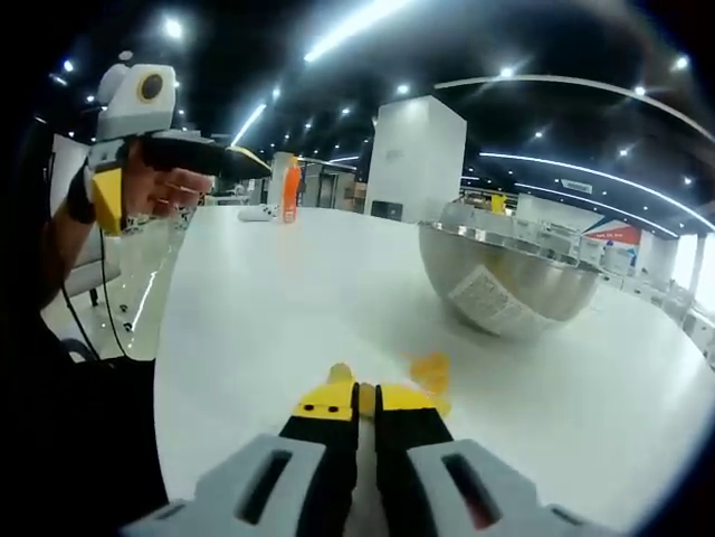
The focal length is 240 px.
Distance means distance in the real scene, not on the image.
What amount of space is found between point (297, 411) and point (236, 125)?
649.6 centimetres

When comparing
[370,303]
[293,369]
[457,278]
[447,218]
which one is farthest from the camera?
[447,218]

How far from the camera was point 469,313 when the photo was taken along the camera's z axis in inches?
7.26

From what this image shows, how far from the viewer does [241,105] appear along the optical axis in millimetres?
3396

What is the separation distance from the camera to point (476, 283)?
0.158 m

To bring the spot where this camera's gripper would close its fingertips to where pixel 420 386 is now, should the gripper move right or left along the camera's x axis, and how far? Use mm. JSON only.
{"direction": "right", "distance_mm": 26}

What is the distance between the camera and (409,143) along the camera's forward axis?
290.3 cm

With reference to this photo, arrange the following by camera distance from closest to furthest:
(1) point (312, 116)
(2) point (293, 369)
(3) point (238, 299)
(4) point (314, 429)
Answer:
(4) point (314, 429)
(2) point (293, 369)
(3) point (238, 299)
(1) point (312, 116)

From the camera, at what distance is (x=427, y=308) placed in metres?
0.279

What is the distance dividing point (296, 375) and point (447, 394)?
0.104 m

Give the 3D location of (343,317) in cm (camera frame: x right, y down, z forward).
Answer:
(-2.4, 4.6, 23.1)

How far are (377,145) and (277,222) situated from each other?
3129 millimetres

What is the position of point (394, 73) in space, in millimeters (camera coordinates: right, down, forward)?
(375, -2737, 2401)

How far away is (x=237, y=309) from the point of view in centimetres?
20.4

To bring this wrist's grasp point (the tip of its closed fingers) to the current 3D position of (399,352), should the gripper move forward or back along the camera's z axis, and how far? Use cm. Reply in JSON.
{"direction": "forward", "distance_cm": 5.8}

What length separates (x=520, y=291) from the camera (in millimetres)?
134

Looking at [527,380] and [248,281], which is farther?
[248,281]

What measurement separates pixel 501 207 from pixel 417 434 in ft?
8.957

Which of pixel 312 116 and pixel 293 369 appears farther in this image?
pixel 312 116

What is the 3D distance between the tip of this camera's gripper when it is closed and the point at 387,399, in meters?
0.035

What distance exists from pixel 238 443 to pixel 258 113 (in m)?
5.529

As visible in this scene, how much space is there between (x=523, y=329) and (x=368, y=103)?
4.416 metres

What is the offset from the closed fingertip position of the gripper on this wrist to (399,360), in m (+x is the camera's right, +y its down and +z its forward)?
(0.013, 0.015, 0.047)

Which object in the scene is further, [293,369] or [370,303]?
[370,303]

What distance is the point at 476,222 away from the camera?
2171mm

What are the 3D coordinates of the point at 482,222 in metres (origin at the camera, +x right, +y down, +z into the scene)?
(1.137, -0.487, 2.123)

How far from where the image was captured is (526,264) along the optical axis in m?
0.124
